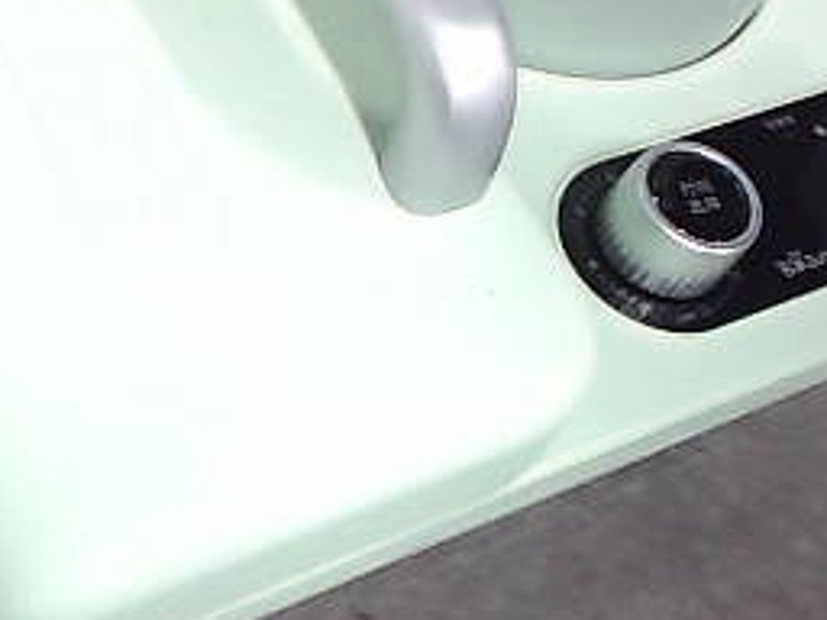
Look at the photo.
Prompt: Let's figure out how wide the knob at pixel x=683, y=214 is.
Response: It's about 3.2 centimetres across.

